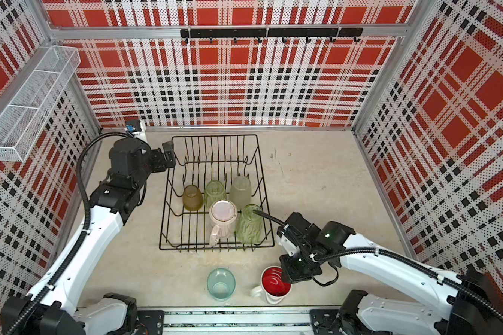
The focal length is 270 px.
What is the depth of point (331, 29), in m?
0.899
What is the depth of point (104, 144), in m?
1.180
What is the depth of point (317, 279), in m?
0.673
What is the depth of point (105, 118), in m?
1.235
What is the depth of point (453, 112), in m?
0.768
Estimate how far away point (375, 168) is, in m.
1.148
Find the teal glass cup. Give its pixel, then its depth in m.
(221, 282), 0.816 m
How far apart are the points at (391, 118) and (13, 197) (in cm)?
129.0
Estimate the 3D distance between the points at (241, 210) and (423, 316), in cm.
44.5
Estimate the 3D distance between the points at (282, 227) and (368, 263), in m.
0.193
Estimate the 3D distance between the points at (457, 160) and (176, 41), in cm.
92.7
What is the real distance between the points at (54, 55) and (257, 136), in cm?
75.5
